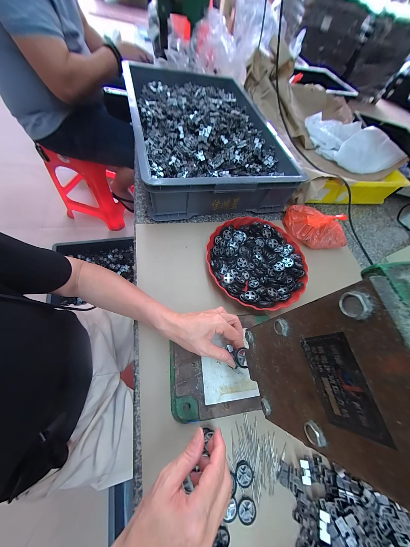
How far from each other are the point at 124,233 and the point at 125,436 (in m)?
1.15

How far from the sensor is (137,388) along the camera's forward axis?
0.31 m

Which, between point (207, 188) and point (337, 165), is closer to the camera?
point (207, 188)

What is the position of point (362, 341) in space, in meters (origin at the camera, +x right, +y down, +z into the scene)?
(0.064, 0.028, 0.071)

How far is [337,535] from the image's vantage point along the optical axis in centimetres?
23.7

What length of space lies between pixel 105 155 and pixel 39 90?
0.26 metres

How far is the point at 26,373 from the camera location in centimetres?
33.2

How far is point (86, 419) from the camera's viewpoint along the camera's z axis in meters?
0.35

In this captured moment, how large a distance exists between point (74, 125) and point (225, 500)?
1157 millimetres

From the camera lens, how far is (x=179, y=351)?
0.30 meters

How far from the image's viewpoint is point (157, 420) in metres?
0.29

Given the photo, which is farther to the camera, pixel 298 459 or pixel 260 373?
pixel 298 459

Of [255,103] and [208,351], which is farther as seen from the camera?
[255,103]

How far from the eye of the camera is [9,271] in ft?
0.72

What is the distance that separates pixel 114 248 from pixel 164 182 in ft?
2.96

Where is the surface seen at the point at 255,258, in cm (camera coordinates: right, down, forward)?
(12.7, -3.9, 44.3)

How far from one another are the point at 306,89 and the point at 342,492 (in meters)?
1.28

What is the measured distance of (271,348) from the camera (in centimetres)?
13.7

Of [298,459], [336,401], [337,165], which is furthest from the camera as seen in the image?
[337,165]

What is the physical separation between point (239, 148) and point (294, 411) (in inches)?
24.91

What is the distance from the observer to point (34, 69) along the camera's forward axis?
56.4 centimetres

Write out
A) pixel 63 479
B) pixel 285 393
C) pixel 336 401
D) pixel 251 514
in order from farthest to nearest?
1. pixel 63 479
2. pixel 251 514
3. pixel 285 393
4. pixel 336 401

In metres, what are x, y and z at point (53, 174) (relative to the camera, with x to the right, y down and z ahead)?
(-0.848, -0.555, 0.978)
